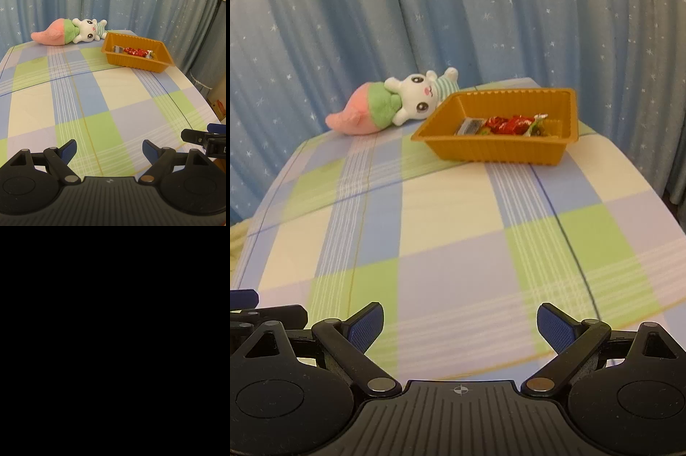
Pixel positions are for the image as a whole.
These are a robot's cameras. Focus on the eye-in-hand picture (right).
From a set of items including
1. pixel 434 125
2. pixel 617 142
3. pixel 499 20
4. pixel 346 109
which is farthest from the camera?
pixel 617 142

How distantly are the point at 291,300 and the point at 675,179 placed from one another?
1.647 metres

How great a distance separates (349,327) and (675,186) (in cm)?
159.3

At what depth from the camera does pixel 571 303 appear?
26.4cm

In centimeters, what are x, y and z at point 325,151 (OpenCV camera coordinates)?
(-37.6, -22.4, 69.1)

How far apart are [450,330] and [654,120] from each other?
1.293 metres

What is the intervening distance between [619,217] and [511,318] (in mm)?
203

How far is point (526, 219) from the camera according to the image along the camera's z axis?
1.176 feet

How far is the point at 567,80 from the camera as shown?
2.787 ft

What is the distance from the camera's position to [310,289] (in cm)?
36.4

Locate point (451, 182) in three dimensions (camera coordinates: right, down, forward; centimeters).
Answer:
(-1.2, -7.6, 45.1)

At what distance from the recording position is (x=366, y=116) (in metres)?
0.592

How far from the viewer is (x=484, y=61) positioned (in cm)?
74.7

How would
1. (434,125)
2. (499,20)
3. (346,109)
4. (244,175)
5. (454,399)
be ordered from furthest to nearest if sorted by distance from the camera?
(244,175) → (499,20) → (346,109) → (434,125) → (454,399)

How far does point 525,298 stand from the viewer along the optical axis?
28.3 centimetres

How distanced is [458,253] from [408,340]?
127 millimetres

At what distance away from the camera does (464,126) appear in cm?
51.9

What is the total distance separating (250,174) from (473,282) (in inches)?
44.16

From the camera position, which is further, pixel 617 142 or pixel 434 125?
pixel 617 142

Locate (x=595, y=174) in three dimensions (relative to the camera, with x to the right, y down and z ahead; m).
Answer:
(0.218, -0.087, 0.386)

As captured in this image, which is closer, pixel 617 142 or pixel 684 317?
pixel 684 317

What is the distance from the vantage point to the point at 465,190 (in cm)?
42.7
